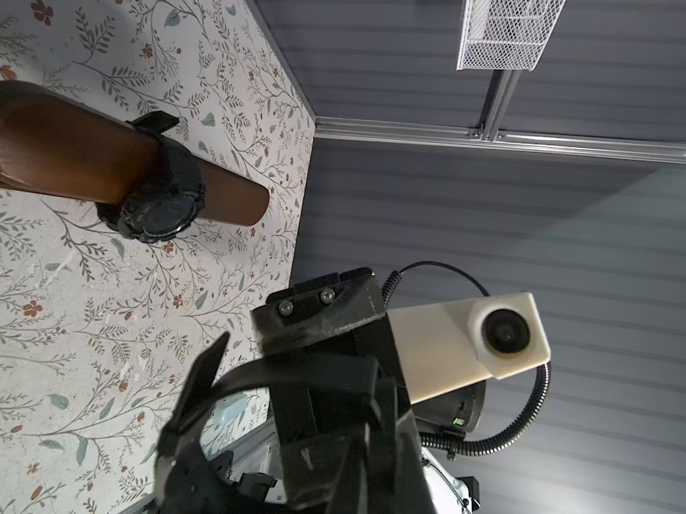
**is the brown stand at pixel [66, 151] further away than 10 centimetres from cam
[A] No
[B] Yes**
B

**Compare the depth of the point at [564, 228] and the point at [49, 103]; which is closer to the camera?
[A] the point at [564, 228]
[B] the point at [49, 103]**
B

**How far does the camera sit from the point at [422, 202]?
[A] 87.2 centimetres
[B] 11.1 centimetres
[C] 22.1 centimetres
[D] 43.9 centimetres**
A

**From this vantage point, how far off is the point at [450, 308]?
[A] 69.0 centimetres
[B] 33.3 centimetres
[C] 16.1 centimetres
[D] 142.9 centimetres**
C

